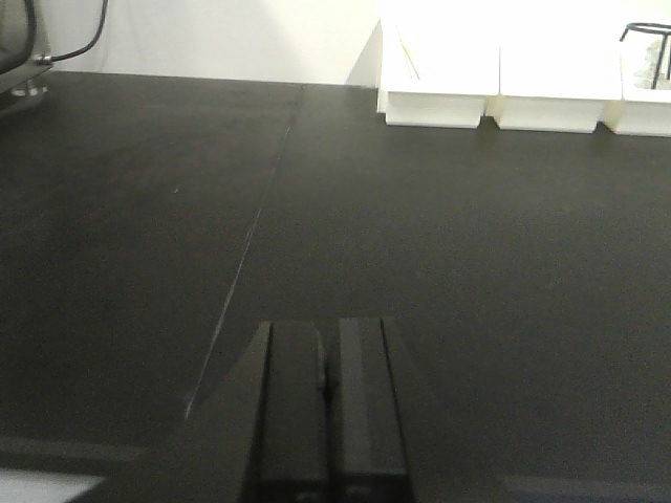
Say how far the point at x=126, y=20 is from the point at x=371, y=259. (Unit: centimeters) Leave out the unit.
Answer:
70.2
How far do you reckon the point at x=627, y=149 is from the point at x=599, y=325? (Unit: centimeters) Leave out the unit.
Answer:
39.6
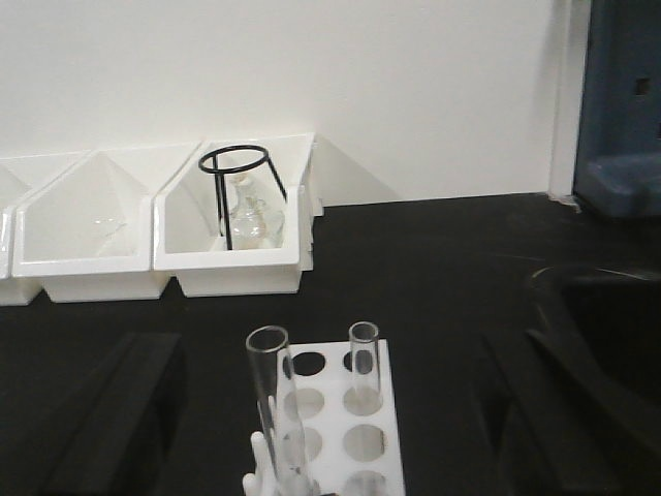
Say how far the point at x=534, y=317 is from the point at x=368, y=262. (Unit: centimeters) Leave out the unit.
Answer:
19.1
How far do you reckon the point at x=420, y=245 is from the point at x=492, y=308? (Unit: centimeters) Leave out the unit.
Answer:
13.8
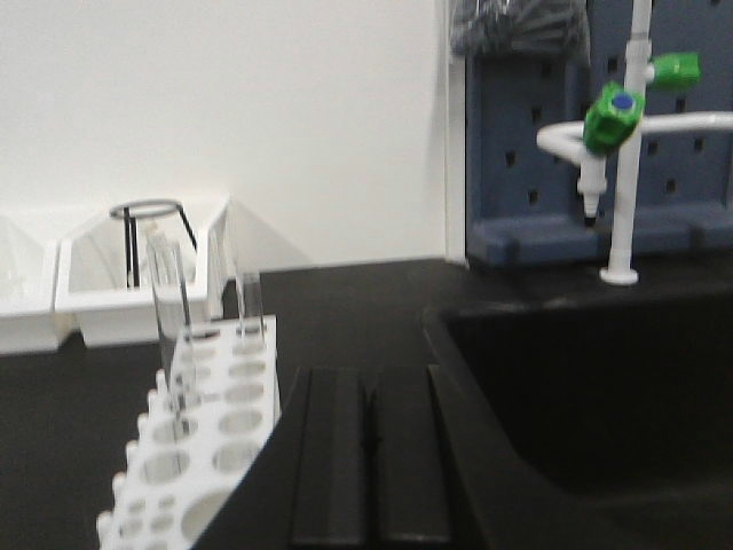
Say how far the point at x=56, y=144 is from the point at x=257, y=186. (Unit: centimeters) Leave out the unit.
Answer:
26.5
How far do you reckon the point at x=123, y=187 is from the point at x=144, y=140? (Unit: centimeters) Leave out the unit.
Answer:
7.3
